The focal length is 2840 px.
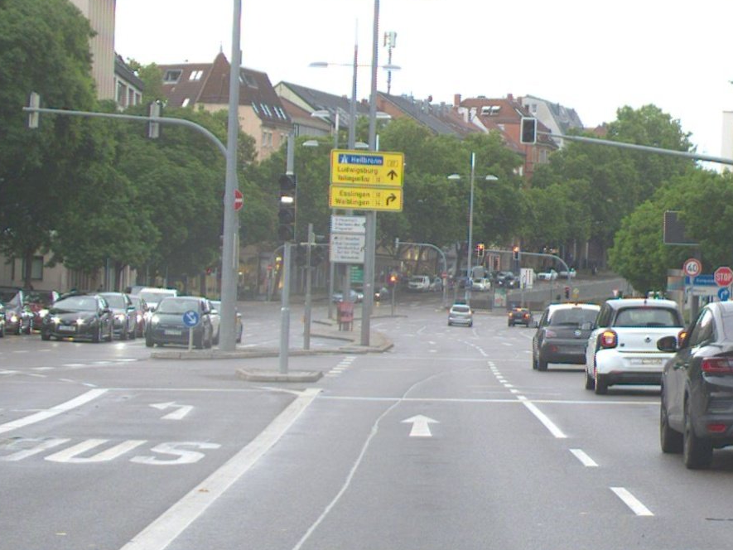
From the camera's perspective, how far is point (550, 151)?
76.9 meters

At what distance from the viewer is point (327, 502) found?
22.1m

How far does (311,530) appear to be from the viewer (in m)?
19.5

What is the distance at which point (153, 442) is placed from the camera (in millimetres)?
30813

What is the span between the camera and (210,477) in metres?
25.2

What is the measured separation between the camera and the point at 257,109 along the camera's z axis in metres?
72.2

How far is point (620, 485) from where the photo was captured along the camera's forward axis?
2477 cm

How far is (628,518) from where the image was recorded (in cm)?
2073
